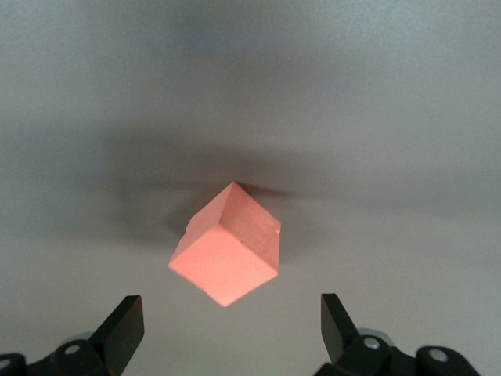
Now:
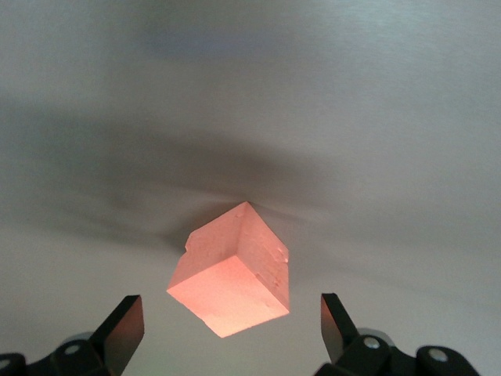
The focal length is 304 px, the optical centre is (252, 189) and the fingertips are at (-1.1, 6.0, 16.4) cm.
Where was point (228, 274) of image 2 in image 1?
[217, 243]
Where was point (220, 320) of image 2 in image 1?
[219, 289]
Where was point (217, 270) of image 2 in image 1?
[207, 241]
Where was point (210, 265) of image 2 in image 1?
[201, 237]
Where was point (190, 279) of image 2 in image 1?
[186, 252]
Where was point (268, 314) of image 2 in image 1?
[259, 278]
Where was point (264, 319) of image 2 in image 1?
[257, 284]
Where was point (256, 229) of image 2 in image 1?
[243, 204]
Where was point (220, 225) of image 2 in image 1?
[211, 205]
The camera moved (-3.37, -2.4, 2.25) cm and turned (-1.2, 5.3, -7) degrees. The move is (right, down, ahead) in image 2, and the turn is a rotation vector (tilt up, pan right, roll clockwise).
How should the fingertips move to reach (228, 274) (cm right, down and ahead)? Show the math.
Same point in image 1: (217, 243)
Lens distortion: small
With the camera's turn undone = (217, 243) rotated by (1.2, -5.3, 7) degrees = (182, 231)
Shift in x = 182 - 228 = -46 px
Pixels from centre = 182 - 252 = -70 px
Depth = (focal length * move right - pixels from centre * move ahead) / shift = (304 * (-3.37) - (-70) * 2.25) / (-46) = (-1024.48 - (-157.5)) / (-46) = -866.98 / (-46) = 18.8 cm
Right of the camera = (x - centre x) * depth / focal length = (228 - 252) * 18.8 / 304 = -1.5 cm
Down from the camera = (y - centre y) * depth / focal length = (274 - 189) * 18.8 / 304 = 5.3 cm
Offset = (right, down, depth) - fingertips = (-1.5, 5.3, 18.8) - (-1.1, 6.0, 16.4) = (-0.4, -0.7, 2.4) cm
Between the fingers? no
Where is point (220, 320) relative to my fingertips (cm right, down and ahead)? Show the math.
Same point in image 1: (219, 289)
Lens distortion: small
With the camera's turn undone = (219, 289) rotated by (1.2, -5.3, 7) degrees = (179, 277)
Shift in y = 277 - 320 = -43 px
Pixels from centre = 277 - 189 = 88 px
Depth = (focal length * move down - pixels from centre * move ahead) / shift = (304 * (-2.4) - 88 * 2.25) / (-43) = (-729.6 - 198) / (-43) = -927.6 / (-43) = 21.6 cm
Right of the camera = (x - centre x) * depth / focal length = (220 - 252) * 21.6 / 304 = -2.3 cm
Down from the camera = (y - centre y) * depth / focal length = (320 - 189) * 21.6 / 304 = 9.3 cm
Offset = (right, down, depth) - fingertips = (-2.3, 9.3, 21.6) - (-1.1, 6.0, 16.4) = (-1.2, 3.3, 5.2) cm
Between the fingers? no
